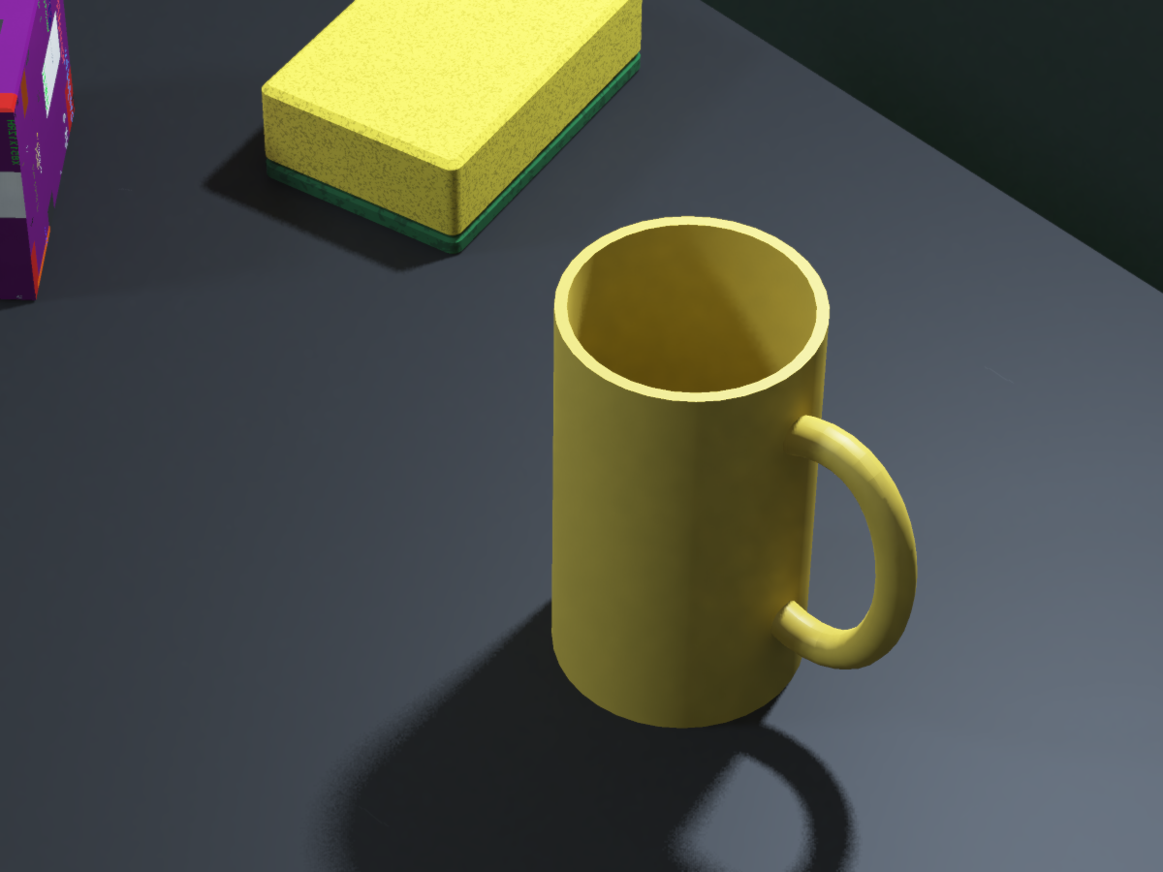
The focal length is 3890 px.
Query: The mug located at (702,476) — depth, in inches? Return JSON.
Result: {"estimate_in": 36.3}
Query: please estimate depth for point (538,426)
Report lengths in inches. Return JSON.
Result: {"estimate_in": 41.8}
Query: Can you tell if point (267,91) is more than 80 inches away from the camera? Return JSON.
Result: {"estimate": false}
